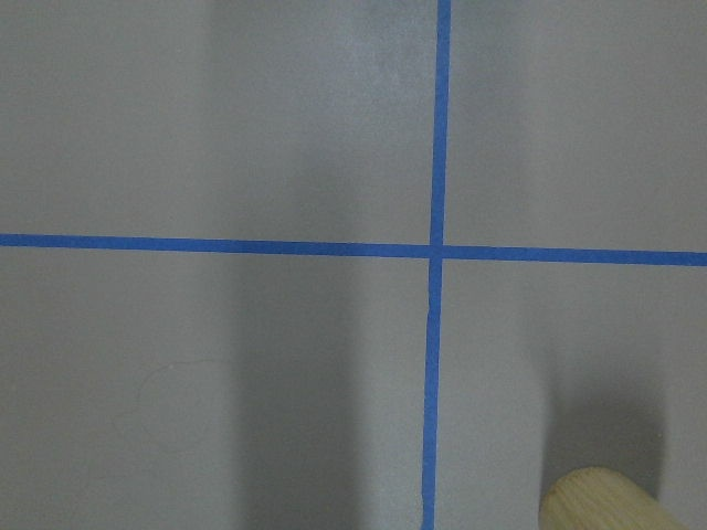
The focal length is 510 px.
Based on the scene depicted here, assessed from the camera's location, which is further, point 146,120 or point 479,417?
point 146,120

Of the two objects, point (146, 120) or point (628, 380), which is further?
point (146, 120)

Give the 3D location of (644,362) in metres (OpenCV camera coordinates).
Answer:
(0.210, 0.072, 0.369)

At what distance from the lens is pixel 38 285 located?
1.351ft

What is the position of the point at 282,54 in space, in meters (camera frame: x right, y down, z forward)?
(-0.057, -0.164, 0.401)

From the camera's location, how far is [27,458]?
0.407 m

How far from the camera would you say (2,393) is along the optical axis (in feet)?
1.348

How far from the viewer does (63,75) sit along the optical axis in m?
0.416

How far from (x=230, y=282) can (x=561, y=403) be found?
265 mm

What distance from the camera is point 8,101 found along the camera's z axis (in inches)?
16.56

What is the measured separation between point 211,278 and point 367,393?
0.491 ft

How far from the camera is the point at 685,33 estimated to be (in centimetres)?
37.4

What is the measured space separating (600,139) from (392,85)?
0.160 m

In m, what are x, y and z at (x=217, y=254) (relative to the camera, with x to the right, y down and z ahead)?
(-0.108, -0.007, 0.400)

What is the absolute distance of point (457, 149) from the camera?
0.386 metres

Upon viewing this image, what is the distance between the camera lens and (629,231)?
0.373m

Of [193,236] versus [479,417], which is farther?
[193,236]

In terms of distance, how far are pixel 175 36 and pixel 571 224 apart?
342mm

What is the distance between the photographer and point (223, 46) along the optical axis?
0.405m

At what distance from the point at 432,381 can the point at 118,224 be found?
27.5 centimetres

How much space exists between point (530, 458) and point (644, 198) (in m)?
0.208
